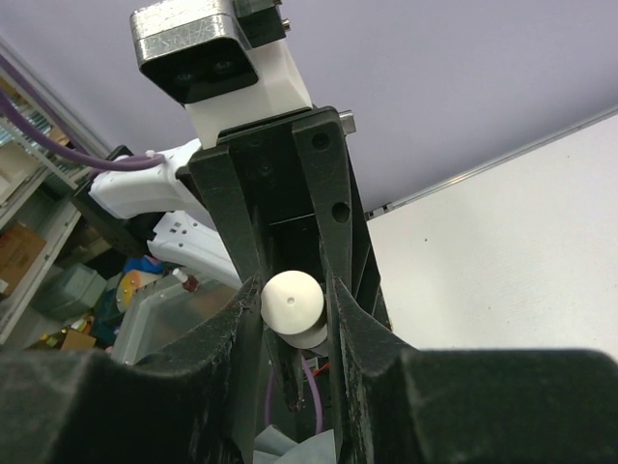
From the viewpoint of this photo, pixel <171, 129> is 25 in away.
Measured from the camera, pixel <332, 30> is 22 in away.
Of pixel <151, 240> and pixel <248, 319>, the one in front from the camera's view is pixel <248, 319>.
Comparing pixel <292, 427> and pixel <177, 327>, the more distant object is pixel <177, 327>.
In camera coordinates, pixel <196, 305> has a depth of 32 in.
